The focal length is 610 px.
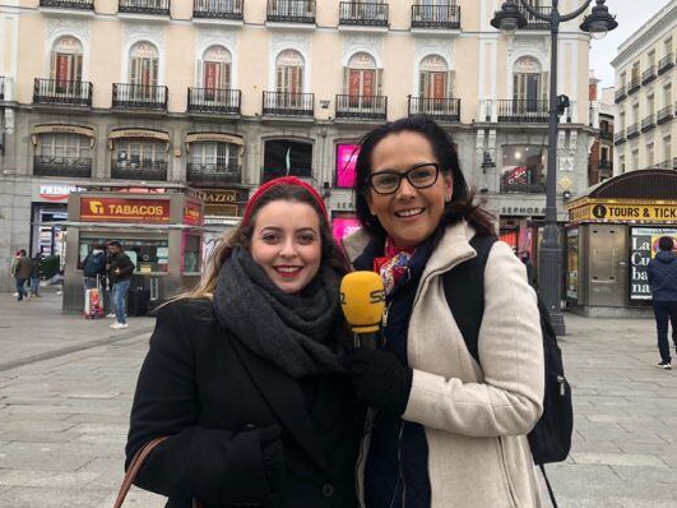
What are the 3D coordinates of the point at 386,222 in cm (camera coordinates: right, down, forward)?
(14, -9, 179)

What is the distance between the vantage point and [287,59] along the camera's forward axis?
83.2ft

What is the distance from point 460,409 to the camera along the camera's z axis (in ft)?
4.83

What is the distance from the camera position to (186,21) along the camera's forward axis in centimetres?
2491

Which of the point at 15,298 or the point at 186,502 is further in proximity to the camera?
the point at 15,298

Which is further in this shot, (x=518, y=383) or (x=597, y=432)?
(x=597, y=432)

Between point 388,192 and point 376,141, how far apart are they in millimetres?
180

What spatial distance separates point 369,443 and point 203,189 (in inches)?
958

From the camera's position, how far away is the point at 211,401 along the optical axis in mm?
1602

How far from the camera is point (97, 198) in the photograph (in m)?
14.8

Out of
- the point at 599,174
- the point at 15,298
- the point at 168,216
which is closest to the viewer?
the point at 168,216

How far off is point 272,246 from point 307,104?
24.3 metres

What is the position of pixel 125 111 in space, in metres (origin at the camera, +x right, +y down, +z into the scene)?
(-8.51, -5.69, 24.38)

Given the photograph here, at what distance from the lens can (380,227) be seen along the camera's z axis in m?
2.00

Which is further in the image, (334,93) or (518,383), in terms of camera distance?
(334,93)

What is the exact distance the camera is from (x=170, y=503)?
5.38 feet

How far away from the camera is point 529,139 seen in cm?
2508

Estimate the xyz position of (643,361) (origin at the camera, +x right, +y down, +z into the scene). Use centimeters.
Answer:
(445, 157, 889)

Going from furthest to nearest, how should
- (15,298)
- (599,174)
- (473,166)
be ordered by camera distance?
1. (599,174)
2. (473,166)
3. (15,298)

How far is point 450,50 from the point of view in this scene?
2528 centimetres

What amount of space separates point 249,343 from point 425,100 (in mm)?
24867

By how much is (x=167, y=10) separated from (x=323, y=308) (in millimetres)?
25776

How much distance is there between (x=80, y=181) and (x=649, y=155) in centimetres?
3733
